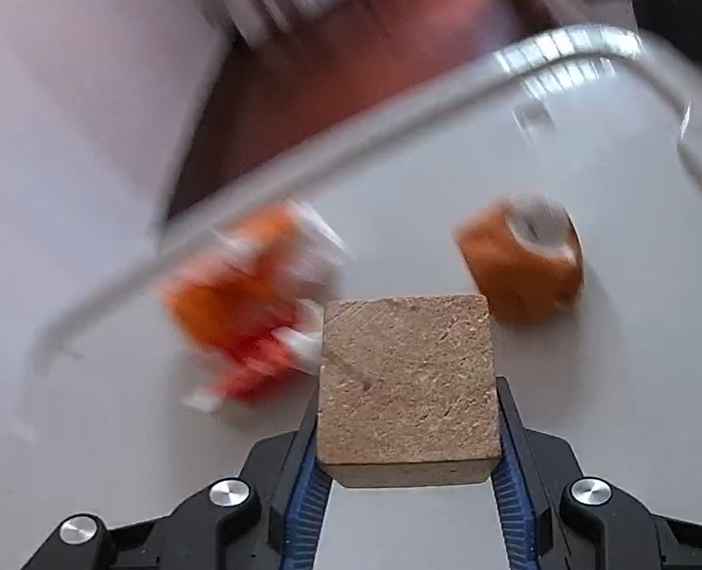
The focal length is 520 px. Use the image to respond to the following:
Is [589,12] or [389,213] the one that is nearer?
[389,213]

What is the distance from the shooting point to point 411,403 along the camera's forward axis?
0.093 m

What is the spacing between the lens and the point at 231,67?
1.715 m

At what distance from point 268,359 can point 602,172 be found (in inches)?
8.02

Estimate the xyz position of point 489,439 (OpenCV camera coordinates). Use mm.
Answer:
(24, 28, 86)

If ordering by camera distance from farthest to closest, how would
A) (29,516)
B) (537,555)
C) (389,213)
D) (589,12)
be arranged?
(589,12), (29,516), (389,213), (537,555)

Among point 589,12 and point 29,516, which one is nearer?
point 29,516

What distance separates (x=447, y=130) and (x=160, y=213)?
3.248ft

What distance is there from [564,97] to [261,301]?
0.740 feet

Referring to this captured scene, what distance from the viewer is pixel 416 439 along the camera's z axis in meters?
0.089

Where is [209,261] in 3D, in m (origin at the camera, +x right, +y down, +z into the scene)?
(-0.082, -0.013, 0.290)

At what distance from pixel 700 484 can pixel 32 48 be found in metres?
1.259

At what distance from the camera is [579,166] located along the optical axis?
0.257 meters

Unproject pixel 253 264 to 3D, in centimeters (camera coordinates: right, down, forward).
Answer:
(-5.5, -1.1, 28.6)

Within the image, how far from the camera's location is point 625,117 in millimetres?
257

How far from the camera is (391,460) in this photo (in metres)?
0.088

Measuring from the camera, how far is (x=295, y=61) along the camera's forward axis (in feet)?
5.053

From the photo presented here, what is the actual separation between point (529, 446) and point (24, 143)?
104.4 cm

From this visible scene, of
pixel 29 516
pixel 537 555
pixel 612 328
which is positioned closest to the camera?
pixel 537 555

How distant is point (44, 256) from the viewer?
810 mm

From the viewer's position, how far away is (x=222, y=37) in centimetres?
177.2

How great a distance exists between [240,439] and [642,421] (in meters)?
0.210

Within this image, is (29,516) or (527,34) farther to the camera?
(527,34)
